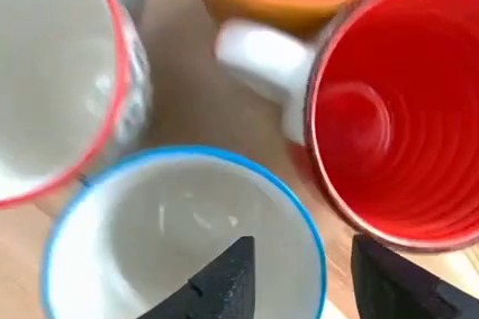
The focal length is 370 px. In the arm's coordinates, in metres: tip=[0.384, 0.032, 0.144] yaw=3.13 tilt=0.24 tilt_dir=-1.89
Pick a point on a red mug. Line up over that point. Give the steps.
Red mug: at (398, 114)
Spot straight below the gripper: (270, 187)
Offset right in the image: about 0.065 m
Offset up in the image: about 0.048 m
Image right, in the arm's axes = (cos(yaw), sin(yaw)) = (cos(3.13), sin(3.13)) = (-1.000, 0.012)
Image up, in the arm's axes = (-sin(yaw), cos(yaw)) = (-0.012, -1.000)
Move = offset right * image right + offset up * image up = 0.065 * (-1.000, 0.012) + 0.048 * (-0.012, -1.000) = (-0.066, -0.047) m
New position = tip + move = (0.384, 0.032) + (-0.066, -0.047) = (0.318, -0.015) m
Distance to move = sqrt((-0.066)^2 + (-0.047)^2) = 0.081 m
Lined up before moving (within 0.02 m)? 0.081 >= 0.02, so no
